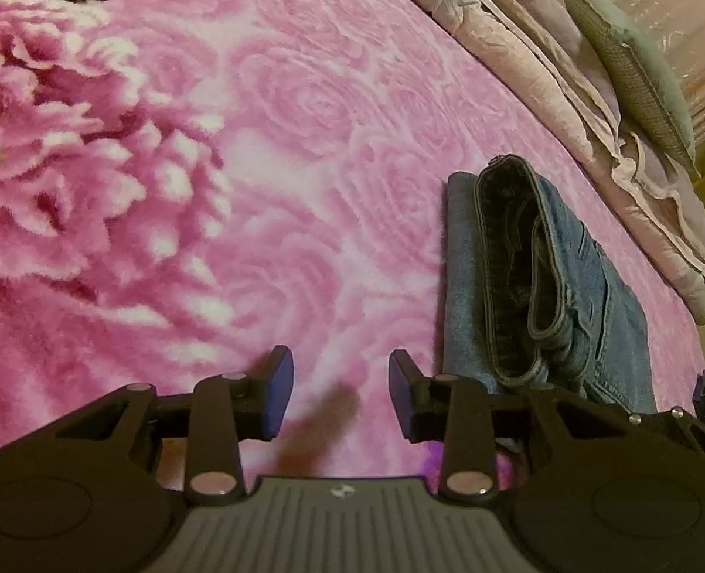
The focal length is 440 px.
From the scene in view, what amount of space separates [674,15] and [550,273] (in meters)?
2.040

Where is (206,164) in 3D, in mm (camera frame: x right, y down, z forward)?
(-64, -53, 180)

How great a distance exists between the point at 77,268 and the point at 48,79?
0.305 ft

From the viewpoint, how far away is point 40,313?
0.111 metres

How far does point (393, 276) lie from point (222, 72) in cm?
14.6

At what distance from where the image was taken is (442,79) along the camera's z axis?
46.1 cm

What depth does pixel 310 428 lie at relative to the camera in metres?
0.157

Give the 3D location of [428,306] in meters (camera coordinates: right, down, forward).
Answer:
(0.041, 0.011, 0.235)

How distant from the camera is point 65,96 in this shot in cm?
14.4

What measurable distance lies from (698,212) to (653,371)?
65.8cm

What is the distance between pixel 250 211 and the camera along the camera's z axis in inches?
7.29

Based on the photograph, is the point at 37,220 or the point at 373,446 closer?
the point at 37,220

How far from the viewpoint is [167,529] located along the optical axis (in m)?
0.050

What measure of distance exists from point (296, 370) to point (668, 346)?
80.5 cm

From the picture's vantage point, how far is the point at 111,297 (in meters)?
0.130

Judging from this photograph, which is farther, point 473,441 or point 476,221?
point 476,221

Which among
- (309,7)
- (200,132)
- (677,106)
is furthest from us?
(677,106)

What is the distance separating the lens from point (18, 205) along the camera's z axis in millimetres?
117

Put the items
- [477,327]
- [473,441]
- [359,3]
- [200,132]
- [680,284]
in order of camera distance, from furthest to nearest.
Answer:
[680,284]
[359,3]
[477,327]
[200,132]
[473,441]

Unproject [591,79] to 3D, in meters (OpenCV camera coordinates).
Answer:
(0.429, -0.360, 0.634)

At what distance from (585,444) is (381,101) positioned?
30.9 centimetres

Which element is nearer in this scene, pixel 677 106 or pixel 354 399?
pixel 354 399

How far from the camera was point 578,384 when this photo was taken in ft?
0.647
